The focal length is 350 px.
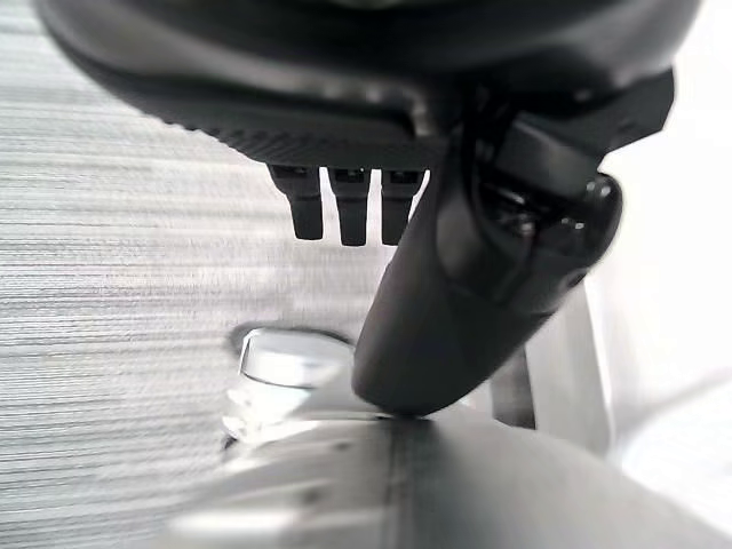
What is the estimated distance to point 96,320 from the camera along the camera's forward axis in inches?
19.23

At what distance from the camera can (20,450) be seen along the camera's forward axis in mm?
452

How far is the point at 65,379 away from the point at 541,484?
61.8 centimetres

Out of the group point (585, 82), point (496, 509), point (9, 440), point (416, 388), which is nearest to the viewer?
point (585, 82)

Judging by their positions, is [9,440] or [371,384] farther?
[9,440]

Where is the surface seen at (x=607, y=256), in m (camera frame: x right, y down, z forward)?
(0.171, -0.024, 0.263)

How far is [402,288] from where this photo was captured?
0.074 m

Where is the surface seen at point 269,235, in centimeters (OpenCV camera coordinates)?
(-17.5, -8.2, 53.5)

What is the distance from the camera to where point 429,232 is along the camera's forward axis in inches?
2.46

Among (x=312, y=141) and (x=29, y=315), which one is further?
(x=29, y=315)

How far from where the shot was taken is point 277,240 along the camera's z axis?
535mm

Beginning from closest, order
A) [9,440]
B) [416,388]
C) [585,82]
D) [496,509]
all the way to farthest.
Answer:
1. [585,82]
2. [496,509]
3. [416,388]
4. [9,440]

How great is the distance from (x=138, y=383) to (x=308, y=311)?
0.251 metres

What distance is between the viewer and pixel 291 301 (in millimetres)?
522

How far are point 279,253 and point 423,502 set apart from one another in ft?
1.627

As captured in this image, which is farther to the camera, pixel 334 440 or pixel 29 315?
pixel 29 315

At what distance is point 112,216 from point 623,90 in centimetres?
62.9

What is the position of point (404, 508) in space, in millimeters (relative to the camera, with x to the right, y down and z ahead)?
(5, 48, 76)

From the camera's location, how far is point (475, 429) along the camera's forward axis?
101mm

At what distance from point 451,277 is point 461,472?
0.052 metres

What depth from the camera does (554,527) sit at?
0.230ft

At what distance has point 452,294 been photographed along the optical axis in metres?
0.064

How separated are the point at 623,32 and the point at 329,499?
9.9cm
